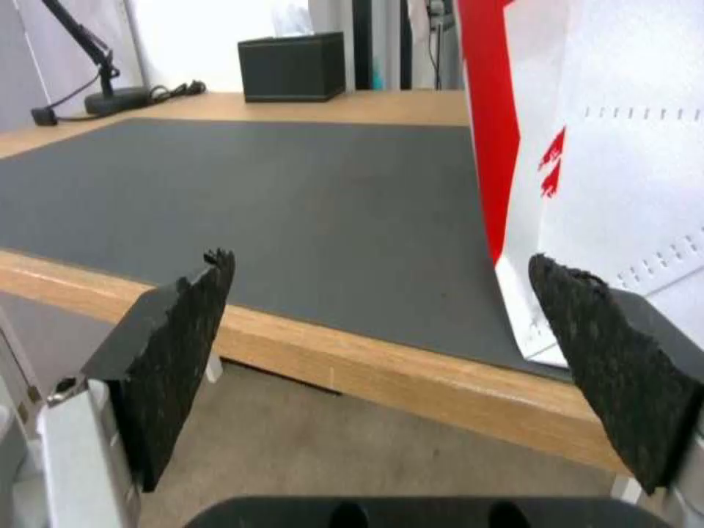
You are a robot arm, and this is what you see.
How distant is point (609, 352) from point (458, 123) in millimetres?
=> Roughly 491 millimetres
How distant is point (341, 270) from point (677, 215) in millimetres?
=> Roughly 195 millimetres
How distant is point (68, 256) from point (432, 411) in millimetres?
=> Roughly 333 millimetres
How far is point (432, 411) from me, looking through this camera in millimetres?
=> Roughly 216 millimetres
